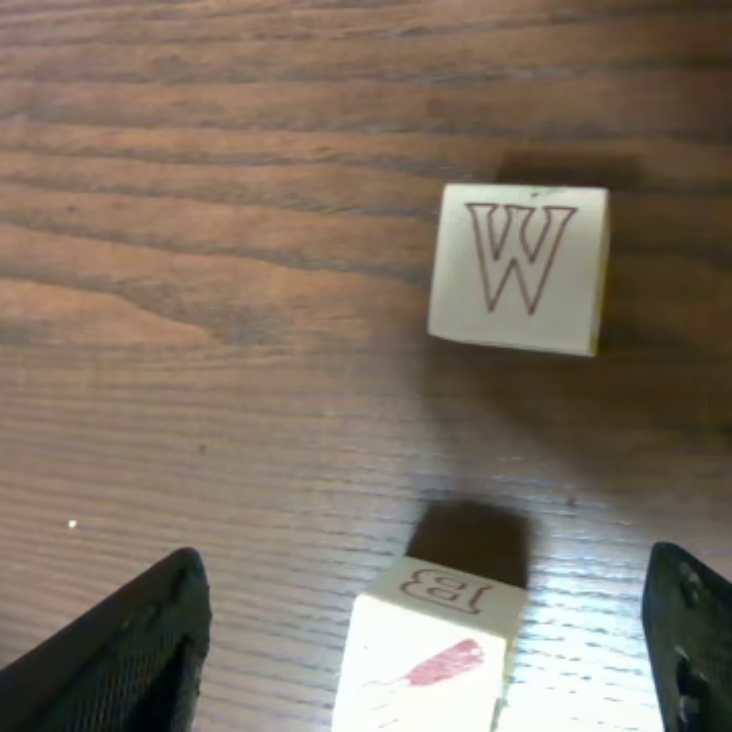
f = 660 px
Input: Is the separation between the white block located at 523,232 and the tool tip below 3 cm?
[1] No [2] Yes
Output: [1]
